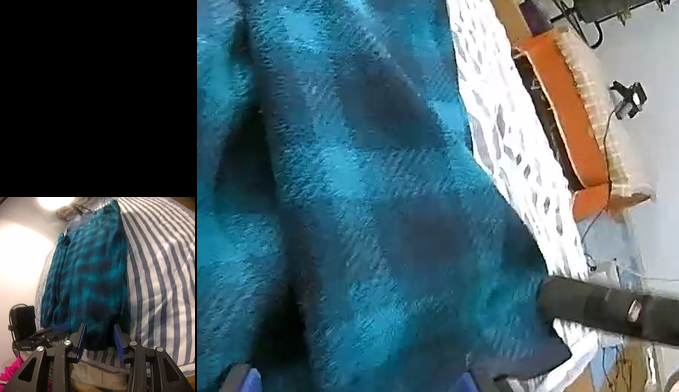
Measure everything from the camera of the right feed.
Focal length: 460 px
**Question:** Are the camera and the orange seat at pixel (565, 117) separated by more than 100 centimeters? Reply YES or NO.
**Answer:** YES

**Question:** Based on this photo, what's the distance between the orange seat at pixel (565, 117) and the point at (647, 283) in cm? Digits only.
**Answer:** 197.5

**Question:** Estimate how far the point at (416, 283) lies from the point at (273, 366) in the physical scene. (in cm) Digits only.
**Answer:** 5.4

